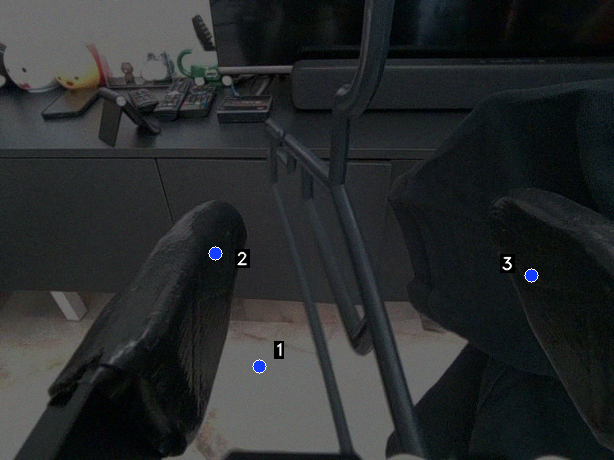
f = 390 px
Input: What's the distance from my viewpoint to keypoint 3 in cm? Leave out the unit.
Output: 8.6
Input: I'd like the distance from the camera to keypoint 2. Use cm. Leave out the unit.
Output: 7.6
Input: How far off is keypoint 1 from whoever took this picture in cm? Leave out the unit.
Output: 96.4
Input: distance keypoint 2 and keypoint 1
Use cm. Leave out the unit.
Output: 95.8
